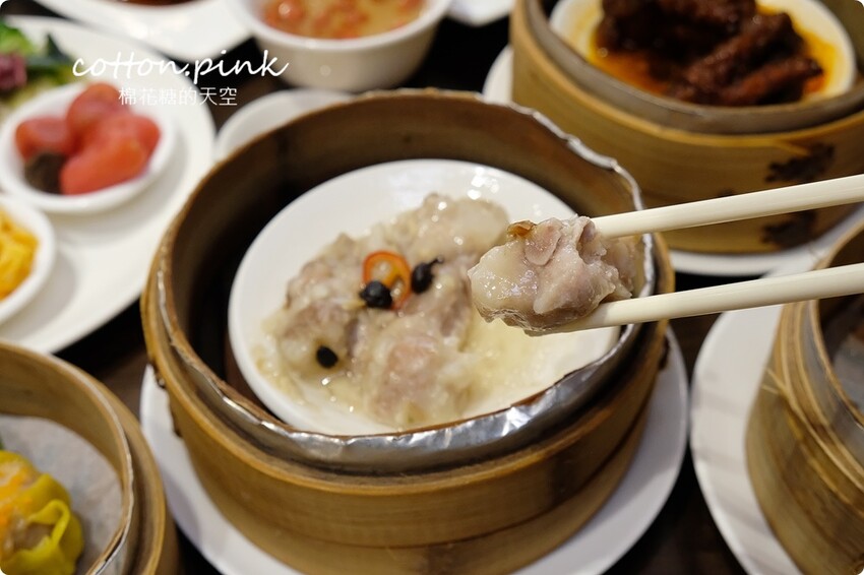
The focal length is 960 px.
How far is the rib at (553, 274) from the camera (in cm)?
26.8
